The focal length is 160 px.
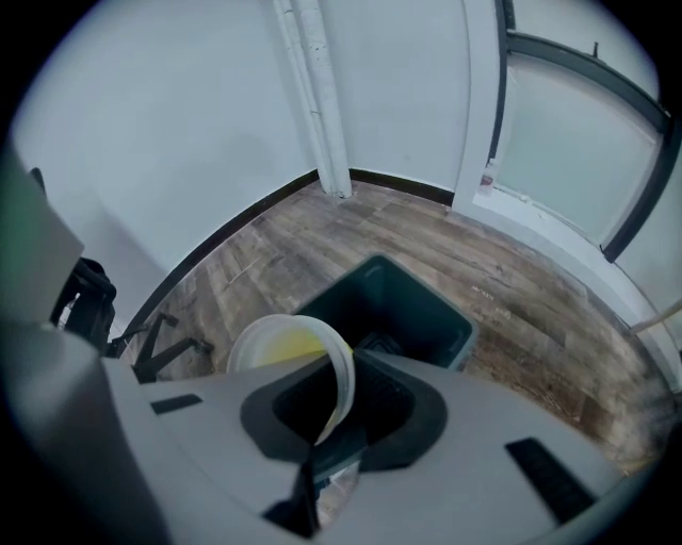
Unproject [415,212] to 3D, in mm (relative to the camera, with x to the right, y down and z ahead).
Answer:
(342, -293, 740)

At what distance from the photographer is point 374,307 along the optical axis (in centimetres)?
32.2

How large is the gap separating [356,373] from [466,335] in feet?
0.487

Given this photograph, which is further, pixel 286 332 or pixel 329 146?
pixel 329 146

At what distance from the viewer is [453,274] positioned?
1.642 ft

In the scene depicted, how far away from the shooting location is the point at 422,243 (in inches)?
23.97

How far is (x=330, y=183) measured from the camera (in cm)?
95.3

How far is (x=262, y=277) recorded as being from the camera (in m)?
0.647

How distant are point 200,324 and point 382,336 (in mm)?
750

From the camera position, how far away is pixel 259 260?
722 millimetres

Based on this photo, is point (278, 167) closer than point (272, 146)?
No

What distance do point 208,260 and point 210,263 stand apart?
0.061m

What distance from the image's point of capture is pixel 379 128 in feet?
2.202

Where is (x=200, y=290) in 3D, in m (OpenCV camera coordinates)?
(-0.769, 0.100, 0.679)

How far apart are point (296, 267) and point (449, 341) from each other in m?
0.581

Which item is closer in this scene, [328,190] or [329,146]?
[329,146]

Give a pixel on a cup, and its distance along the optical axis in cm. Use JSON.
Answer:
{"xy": [282, 345], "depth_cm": 11.3}

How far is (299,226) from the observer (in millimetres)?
828

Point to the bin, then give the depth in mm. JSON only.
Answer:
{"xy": [421, 309], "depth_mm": 222}

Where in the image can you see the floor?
(533, 286)
